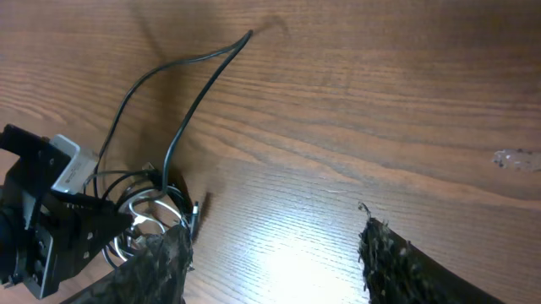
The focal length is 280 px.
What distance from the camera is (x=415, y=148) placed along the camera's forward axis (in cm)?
24.7

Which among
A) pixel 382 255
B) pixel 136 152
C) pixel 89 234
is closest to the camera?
pixel 382 255

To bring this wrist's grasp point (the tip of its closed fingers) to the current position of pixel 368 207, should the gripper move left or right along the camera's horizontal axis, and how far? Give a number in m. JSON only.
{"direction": "right", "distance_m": 0.097}

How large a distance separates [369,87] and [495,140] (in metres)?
0.111

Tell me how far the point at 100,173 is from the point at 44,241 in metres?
0.188

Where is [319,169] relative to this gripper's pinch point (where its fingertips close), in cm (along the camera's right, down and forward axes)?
(5.3, -1.6, 18.6)

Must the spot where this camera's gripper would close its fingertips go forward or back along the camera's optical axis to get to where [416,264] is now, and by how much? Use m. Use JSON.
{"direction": "back", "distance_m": 0.030}

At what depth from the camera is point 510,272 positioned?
22.2 cm

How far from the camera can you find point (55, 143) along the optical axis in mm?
238

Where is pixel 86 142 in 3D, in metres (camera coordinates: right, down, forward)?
(-0.277, -0.013, 0.417)

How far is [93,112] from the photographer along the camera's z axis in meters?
0.410

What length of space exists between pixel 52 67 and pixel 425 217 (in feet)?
1.865

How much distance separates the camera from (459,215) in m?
0.235

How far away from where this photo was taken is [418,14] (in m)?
0.245

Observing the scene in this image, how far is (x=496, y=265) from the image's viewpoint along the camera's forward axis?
226 mm

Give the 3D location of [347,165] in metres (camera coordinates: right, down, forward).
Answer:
(0.078, 0.015, 0.271)

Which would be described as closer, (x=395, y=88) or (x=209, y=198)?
(x=395, y=88)

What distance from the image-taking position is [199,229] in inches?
13.37

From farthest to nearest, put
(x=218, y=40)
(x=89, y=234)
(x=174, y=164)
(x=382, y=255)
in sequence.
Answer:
(x=174, y=164), (x=218, y=40), (x=89, y=234), (x=382, y=255)

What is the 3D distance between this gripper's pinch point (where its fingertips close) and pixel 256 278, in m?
0.243

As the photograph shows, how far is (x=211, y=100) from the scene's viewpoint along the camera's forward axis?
329mm

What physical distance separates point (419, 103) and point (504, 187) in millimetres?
95

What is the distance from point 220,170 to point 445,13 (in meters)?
0.270

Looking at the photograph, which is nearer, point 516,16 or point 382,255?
point 382,255

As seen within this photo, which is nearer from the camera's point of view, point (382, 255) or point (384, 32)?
point (382, 255)

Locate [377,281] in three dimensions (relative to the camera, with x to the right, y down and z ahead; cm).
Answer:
(3.4, 4.1, 8.5)

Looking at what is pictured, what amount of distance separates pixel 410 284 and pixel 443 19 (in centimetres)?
25.5
